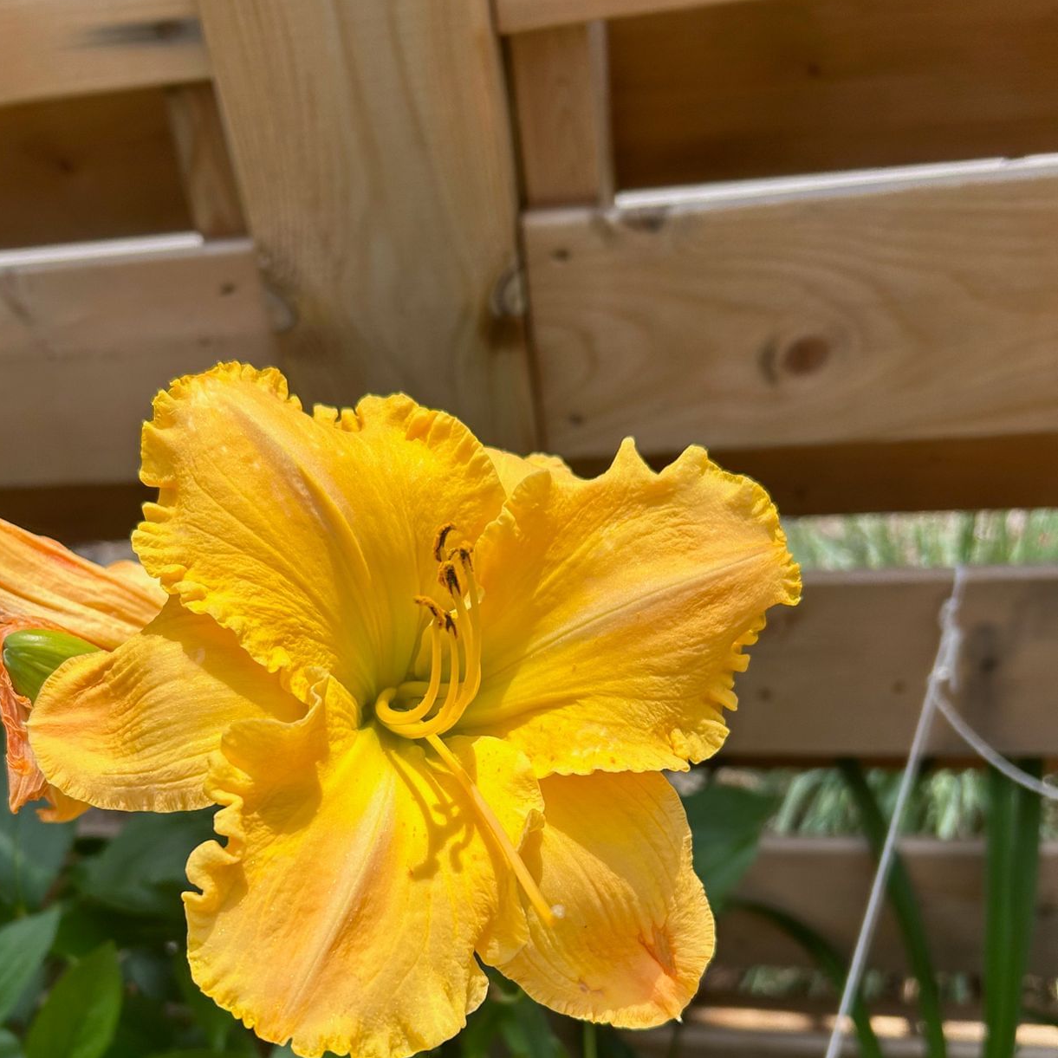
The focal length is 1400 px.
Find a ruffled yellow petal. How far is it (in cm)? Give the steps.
Pixel: (349, 882)
Opposite edges: (313, 1053), (382, 730)
Size in pixels = √((382 − 313)² + (1053 − 730)²) = 330 px
Real size ≈ 5.8 cm
Depth = focal length × real size ÷ size in pixels = 1400 × 5.8 ÷ 330 = 24.6 cm
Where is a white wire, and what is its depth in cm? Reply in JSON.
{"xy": [862, 941], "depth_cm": 34.5}
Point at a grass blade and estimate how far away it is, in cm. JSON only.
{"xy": [928, 1022], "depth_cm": 42.1}
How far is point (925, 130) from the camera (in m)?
0.372
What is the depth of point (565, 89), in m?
0.352
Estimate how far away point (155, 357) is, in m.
0.409
